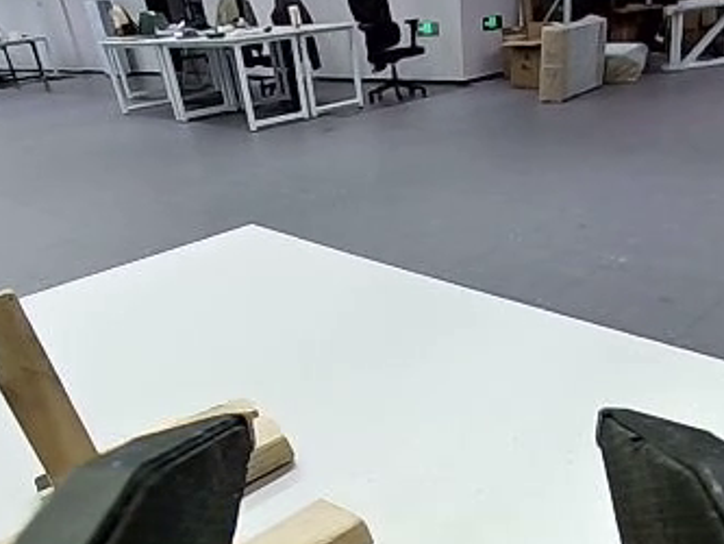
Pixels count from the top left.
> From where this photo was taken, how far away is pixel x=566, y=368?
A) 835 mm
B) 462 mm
B) 462 mm
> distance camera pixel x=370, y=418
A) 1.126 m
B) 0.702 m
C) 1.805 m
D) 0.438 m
D) 0.438 m
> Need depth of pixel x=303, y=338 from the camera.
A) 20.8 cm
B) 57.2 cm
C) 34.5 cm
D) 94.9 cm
B) 57.2 cm
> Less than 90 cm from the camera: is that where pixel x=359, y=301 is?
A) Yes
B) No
A) Yes
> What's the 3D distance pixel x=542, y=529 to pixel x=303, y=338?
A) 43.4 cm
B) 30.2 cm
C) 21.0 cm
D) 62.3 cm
B) 30.2 cm
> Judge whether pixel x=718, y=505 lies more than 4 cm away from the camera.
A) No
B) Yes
B) Yes
